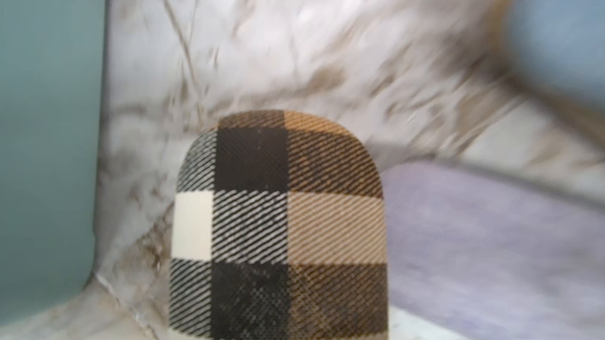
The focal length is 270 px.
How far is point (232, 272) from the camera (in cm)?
6.2
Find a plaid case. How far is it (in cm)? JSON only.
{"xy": [278, 338], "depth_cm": 6.0}
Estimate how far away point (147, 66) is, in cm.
16.0
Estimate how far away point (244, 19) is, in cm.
15.6
